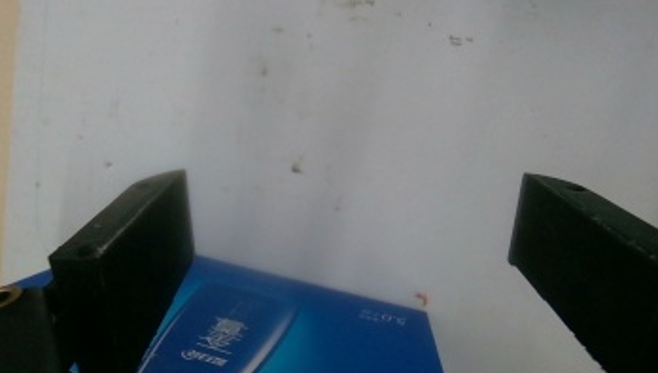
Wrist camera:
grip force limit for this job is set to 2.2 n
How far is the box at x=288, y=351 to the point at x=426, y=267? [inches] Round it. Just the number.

5

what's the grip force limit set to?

the grip force limit is 2.2 n.

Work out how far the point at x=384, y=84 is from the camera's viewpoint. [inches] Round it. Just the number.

12

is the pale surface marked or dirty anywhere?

yes, it has specks and smudges

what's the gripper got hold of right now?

nothing, there's nothing gripped between the fingers

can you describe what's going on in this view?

two black gripper fingers are open over a whitish surface with scattered dark marks and smudges. a blue package with white printing pokes in from the bottom, partly behind the left finger.

